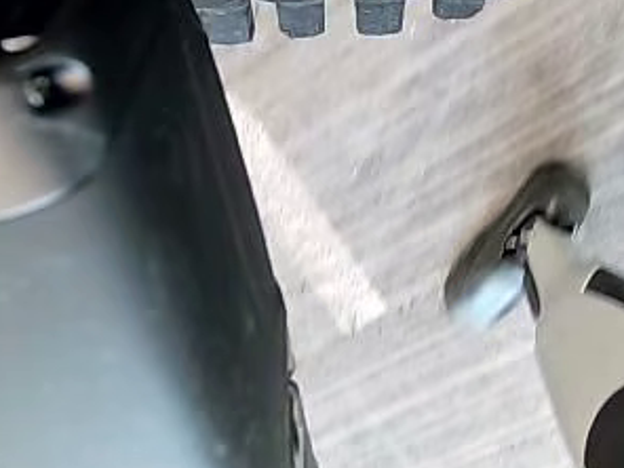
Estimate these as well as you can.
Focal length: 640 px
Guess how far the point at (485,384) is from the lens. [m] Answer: 0.706 meters
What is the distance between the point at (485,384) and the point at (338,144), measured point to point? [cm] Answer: 30.5 centimeters
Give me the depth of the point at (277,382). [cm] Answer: 7.5 centimeters
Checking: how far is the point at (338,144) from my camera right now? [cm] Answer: 63.2 centimeters
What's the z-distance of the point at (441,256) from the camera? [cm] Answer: 65.8 centimeters
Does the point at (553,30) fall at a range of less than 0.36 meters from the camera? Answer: no
